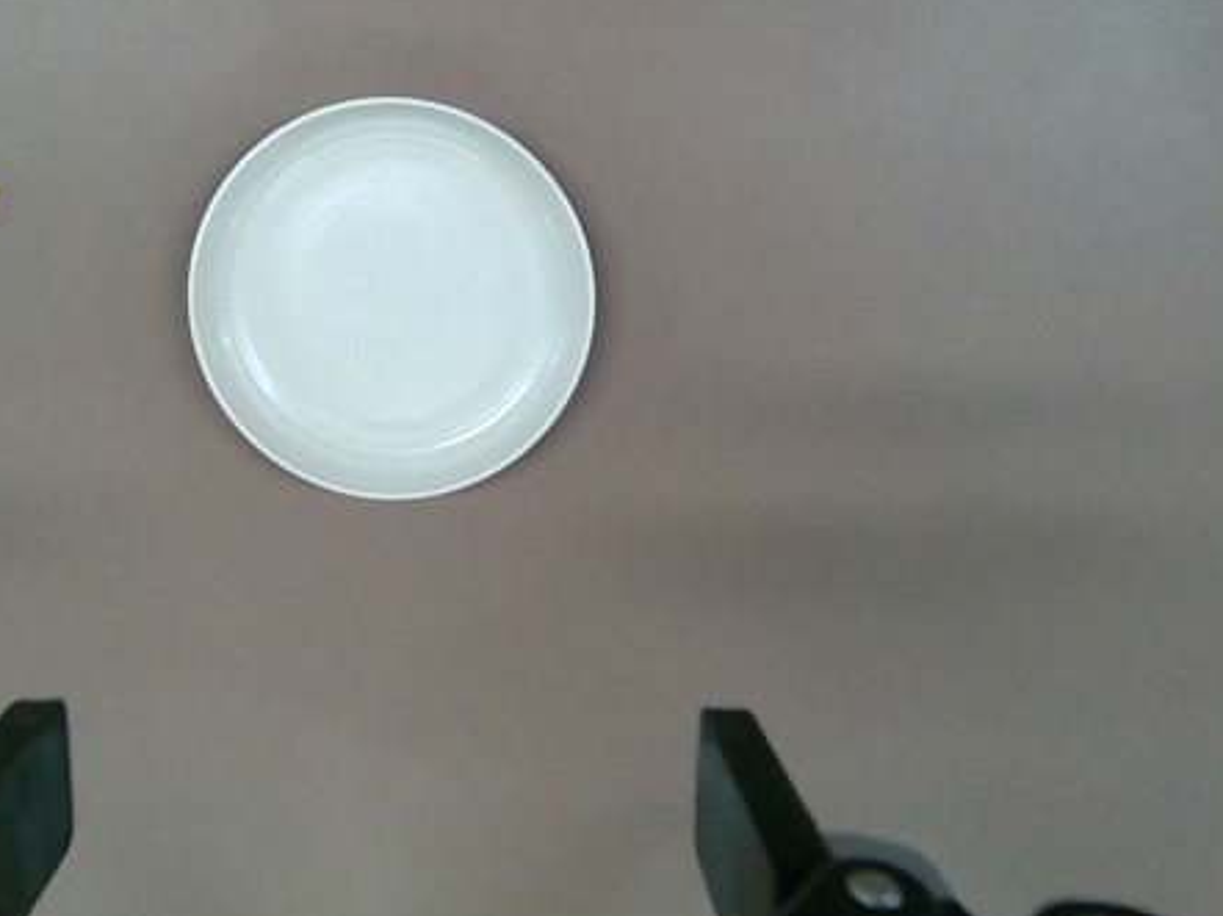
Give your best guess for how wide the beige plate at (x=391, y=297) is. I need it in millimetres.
Looks like 201 millimetres.

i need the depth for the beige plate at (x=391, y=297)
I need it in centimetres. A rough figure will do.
54 centimetres, roughly.

